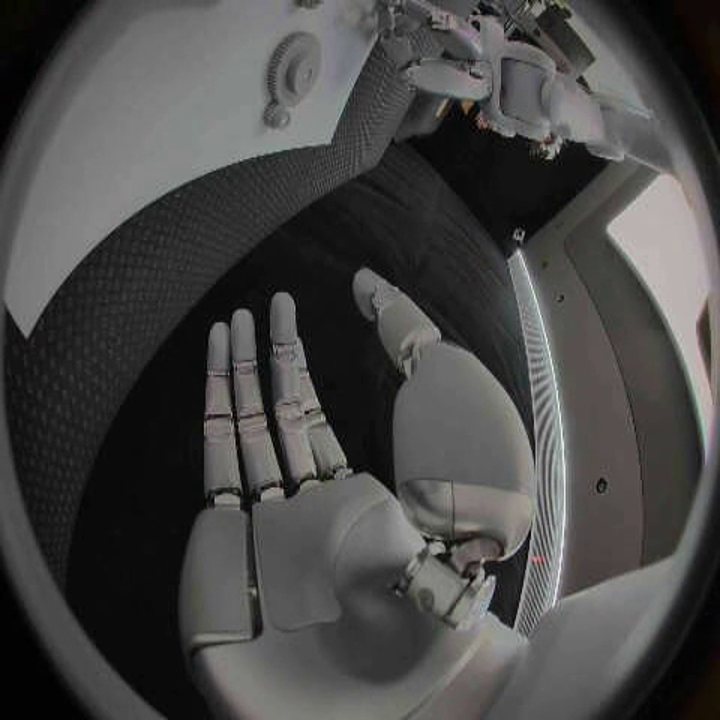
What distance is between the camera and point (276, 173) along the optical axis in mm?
206

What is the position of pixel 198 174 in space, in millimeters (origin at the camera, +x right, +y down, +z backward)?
(-126, -120, -108)

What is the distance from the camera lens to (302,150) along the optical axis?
0.217 metres

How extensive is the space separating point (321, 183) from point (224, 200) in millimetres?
253

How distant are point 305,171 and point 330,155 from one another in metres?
0.072

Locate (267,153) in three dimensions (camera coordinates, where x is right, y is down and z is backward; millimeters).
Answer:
(-95, -182, -167)

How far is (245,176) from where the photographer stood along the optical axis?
6.40 inches

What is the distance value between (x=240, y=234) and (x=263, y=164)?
0.265 feet

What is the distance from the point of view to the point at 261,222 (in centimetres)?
25.3

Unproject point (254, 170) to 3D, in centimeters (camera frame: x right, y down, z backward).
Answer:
(-10.9, -16.6, -16.8)

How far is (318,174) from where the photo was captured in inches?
12.20

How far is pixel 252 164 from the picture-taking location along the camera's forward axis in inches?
6.31

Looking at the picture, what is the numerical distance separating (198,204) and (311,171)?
21.7cm

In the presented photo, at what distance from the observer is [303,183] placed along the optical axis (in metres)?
0.285

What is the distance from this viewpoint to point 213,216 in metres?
0.158

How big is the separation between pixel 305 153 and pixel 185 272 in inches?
8.12

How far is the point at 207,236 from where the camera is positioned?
0.545 feet
